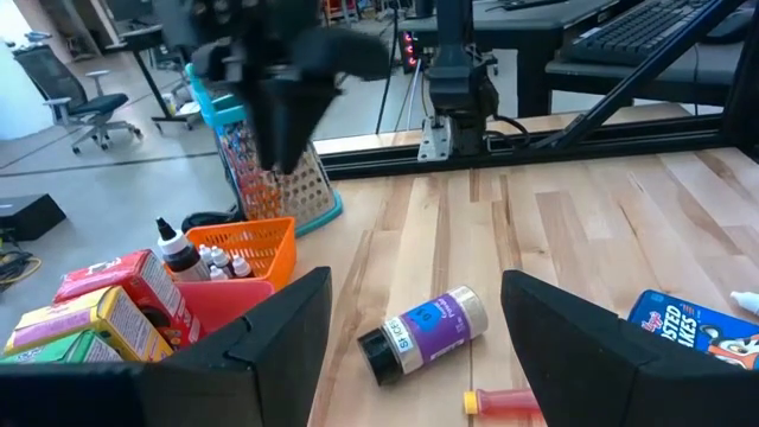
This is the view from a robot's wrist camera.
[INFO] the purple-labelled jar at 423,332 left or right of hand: right
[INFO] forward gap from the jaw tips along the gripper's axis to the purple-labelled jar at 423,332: 0.173 m
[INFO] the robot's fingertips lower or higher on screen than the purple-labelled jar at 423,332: higher
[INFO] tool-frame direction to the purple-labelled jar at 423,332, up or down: down
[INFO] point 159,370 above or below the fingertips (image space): below
